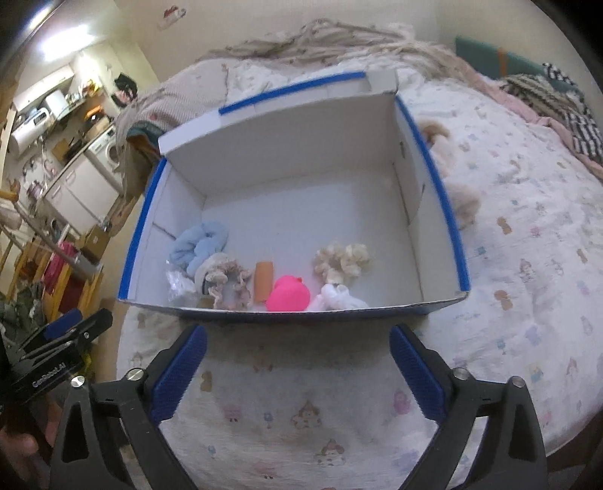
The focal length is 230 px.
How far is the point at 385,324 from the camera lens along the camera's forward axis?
229 millimetres

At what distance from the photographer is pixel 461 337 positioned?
19.1 cm

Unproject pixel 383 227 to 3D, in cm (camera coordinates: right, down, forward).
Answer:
(10.3, -4.2, 27.1)

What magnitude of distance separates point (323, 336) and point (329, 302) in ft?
0.124

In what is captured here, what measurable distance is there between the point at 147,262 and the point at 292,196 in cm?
22.3

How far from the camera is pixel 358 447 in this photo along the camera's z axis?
0.534 feet

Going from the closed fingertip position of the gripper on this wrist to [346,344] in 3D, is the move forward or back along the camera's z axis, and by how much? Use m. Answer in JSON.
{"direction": "forward", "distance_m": 0.101}

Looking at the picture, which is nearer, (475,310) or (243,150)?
(475,310)

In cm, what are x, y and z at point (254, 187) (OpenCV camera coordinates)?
(-7.4, -12.0, 35.9)

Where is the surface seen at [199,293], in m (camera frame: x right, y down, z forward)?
(-0.131, 0.041, 0.281)

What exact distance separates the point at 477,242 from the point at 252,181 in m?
0.345

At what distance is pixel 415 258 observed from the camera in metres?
0.246

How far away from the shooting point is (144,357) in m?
0.281

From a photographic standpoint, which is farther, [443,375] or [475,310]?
[475,310]

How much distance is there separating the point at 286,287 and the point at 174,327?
7.50 inches

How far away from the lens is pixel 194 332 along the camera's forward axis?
0.098 meters

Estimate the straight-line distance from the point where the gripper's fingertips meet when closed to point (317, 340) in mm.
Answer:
123

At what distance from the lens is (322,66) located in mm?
921

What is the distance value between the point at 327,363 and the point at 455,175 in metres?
0.341

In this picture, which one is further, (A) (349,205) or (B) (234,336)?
(A) (349,205)

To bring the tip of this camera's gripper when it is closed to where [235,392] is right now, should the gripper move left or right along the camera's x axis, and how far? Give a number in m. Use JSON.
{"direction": "left", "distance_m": 0.075}

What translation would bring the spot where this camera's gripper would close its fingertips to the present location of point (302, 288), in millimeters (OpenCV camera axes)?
(2, -8, 114)

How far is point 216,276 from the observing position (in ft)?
0.847

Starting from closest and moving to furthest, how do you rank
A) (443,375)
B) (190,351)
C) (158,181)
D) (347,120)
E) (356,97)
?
(443,375) → (190,351) → (356,97) → (347,120) → (158,181)

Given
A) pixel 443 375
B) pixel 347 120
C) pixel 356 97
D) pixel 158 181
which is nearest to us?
pixel 443 375

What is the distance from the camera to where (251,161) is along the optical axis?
311mm

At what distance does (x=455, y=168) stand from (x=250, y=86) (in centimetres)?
83.5
